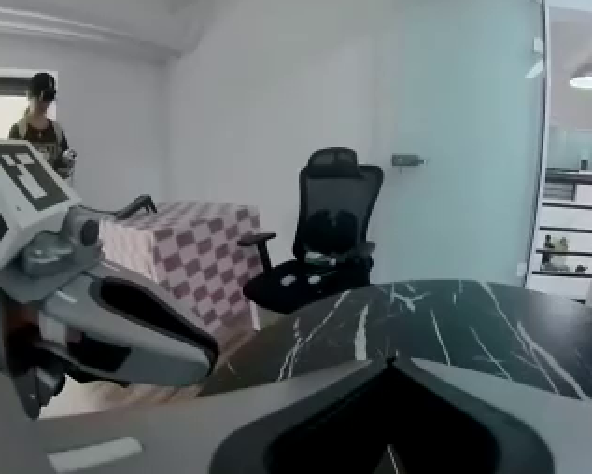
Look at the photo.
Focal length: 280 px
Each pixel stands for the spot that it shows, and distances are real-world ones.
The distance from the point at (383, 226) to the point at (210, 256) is 106 cm.
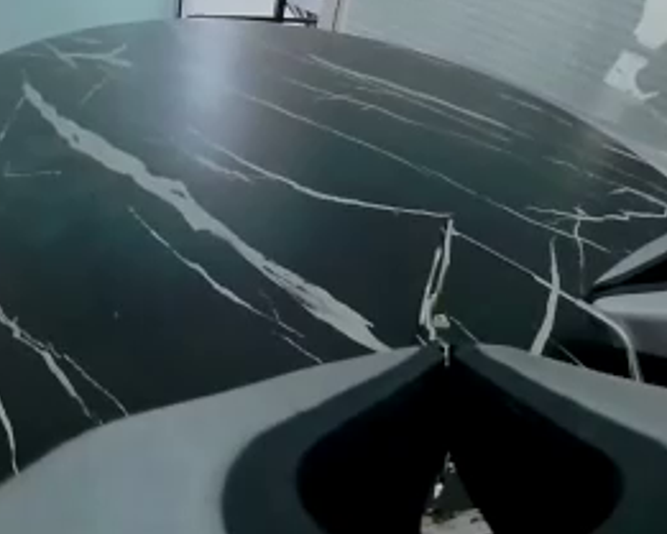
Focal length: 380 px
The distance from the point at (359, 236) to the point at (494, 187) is 14 cm.
